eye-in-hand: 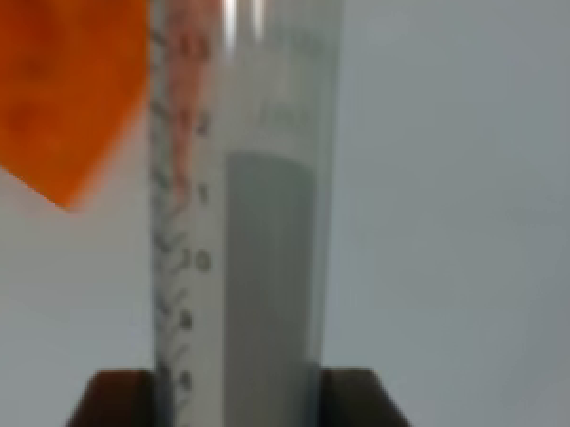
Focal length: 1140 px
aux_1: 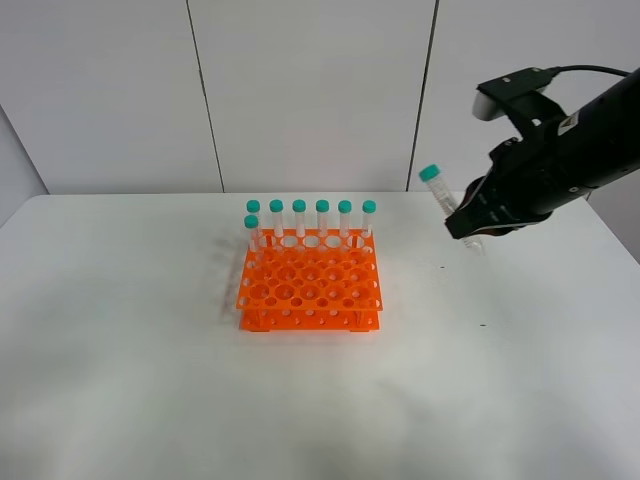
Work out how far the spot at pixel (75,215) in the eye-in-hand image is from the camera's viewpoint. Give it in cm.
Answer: Approximately 34.1cm.
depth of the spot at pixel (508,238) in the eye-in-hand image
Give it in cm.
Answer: Approximately 34.8cm.
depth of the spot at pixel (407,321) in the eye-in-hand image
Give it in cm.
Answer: Approximately 34.3cm.
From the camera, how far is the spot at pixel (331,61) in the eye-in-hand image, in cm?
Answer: Approximately 33.8cm.
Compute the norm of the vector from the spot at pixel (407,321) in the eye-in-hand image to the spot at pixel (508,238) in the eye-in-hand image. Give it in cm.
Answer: Approximately 3.9cm.
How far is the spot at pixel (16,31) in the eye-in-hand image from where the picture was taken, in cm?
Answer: Approximately 29.9cm.
